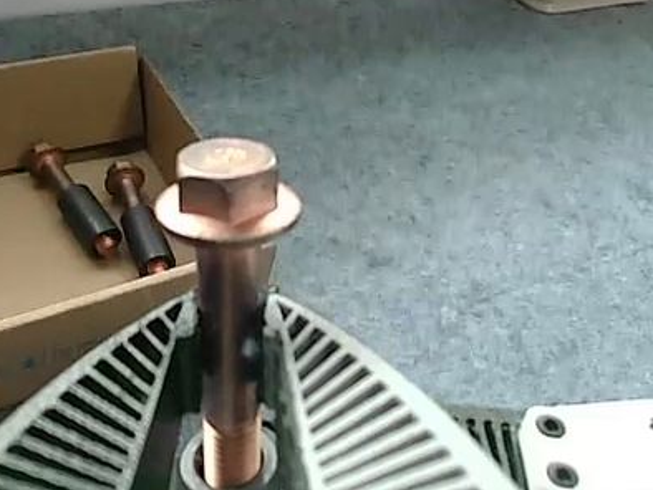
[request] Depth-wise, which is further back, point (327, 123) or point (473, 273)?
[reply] Point (327, 123)
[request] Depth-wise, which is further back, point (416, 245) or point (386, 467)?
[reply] Point (416, 245)
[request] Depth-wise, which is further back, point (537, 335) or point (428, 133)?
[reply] Point (428, 133)
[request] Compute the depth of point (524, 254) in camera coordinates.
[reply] 42.1 cm
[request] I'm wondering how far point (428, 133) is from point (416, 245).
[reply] 10.5 cm
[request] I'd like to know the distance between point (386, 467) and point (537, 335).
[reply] 30.8 cm
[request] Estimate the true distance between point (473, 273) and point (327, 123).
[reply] 13.3 cm
